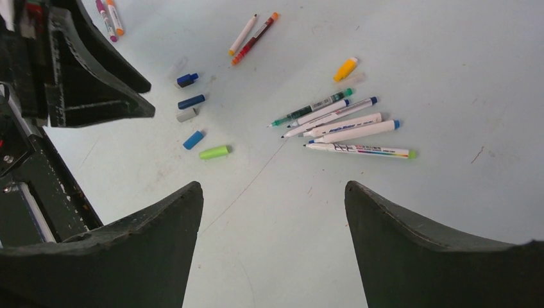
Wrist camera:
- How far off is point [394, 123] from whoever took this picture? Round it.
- Looking through the camera, point [394, 123] is about 0.34 meters away.
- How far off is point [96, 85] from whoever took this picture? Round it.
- Looking through the camera, point [96, 85] is about 0.23 meters away.
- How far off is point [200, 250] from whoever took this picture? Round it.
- Looking through the camera, point [200, 250] is about 0.35 meters away.
